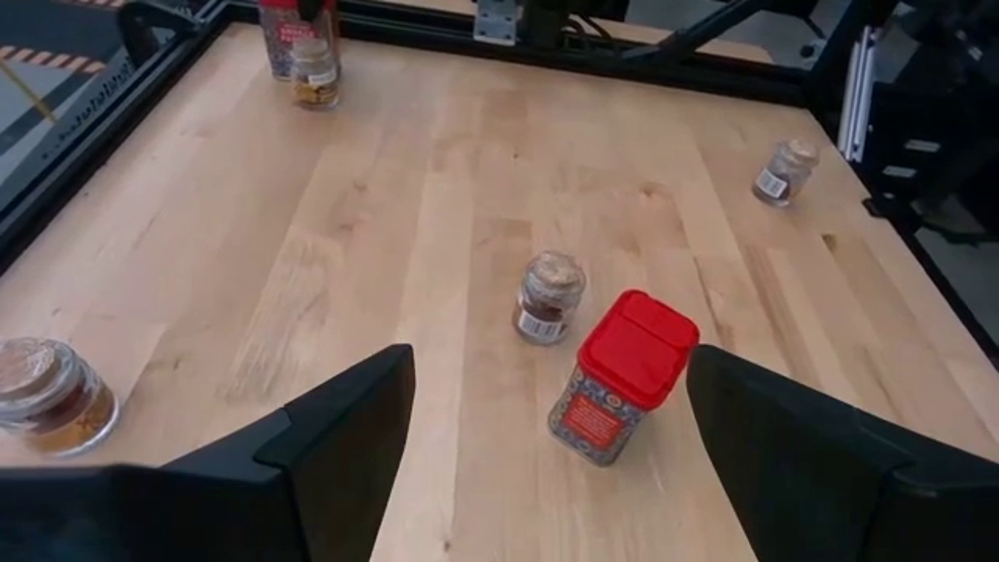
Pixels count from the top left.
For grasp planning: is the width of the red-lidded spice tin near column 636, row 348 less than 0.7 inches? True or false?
False.
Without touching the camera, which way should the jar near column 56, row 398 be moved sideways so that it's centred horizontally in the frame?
Right.
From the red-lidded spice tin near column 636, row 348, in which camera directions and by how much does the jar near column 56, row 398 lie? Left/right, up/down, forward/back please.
Left 10.8 inches / down 0.8 inches / back 0.8 inches.
